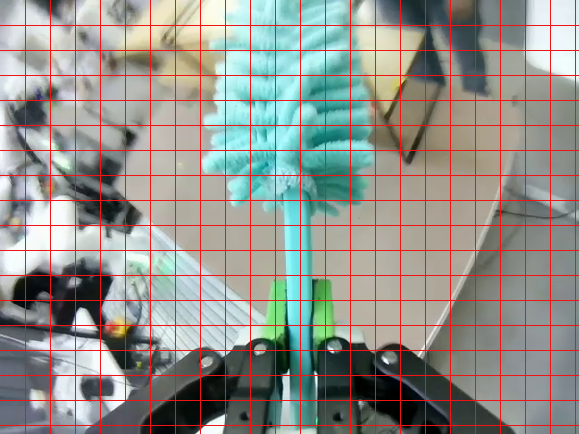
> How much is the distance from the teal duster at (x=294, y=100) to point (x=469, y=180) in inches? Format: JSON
{"answer_in": 20.1}
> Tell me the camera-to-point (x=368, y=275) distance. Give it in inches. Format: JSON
{"answer_in": 22.3}
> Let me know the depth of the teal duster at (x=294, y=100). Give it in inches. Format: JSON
{"answer_in": 4.5}
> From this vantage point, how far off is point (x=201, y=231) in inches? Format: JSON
{"answer_in": 32.3}
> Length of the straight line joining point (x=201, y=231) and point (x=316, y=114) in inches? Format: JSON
{"answer_in": 29.5}
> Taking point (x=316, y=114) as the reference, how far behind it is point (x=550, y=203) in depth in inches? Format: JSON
{"answer_in": 37.9}
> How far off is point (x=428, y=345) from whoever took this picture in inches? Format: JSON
{"answer_in": 18.9}
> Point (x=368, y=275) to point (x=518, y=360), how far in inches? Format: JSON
{"answer_in": 39.6}
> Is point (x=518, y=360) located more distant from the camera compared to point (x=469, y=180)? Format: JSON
{"answer": true}
